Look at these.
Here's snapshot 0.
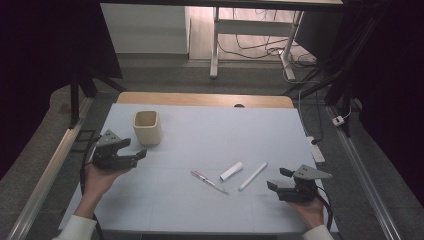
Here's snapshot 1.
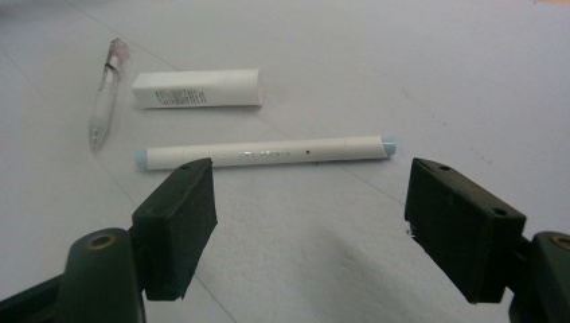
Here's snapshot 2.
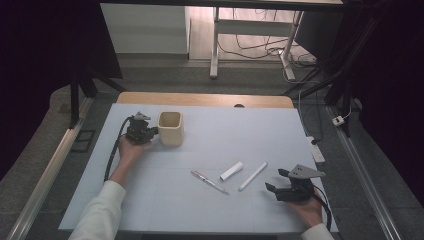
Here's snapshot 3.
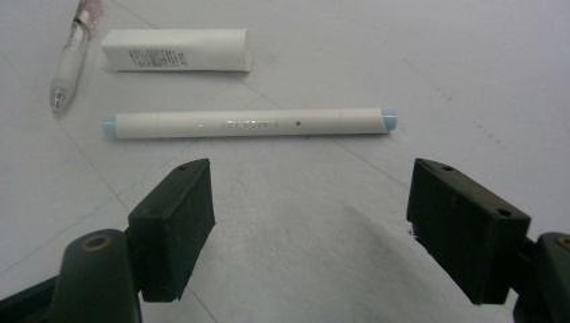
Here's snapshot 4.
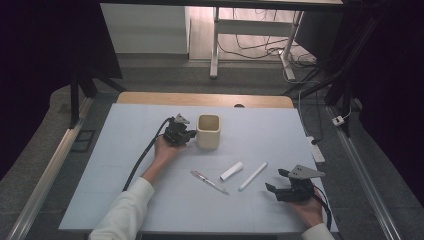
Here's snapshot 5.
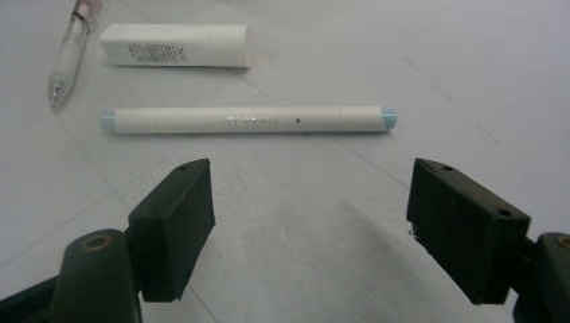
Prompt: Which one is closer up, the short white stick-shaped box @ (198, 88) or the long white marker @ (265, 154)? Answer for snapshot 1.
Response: the long white marker

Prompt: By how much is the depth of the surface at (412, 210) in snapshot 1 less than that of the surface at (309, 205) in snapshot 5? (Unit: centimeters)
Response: 3.1 centimeters

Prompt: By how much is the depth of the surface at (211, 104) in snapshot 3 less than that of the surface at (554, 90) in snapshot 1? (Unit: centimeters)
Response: 3.2 centimeters

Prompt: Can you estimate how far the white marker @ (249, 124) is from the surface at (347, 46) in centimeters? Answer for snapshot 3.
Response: 10.3 centimeters

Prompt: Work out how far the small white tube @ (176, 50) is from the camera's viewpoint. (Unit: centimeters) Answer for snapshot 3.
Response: 17.1 centimeters

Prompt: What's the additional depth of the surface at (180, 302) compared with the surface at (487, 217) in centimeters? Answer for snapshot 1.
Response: 5.8 centimeters

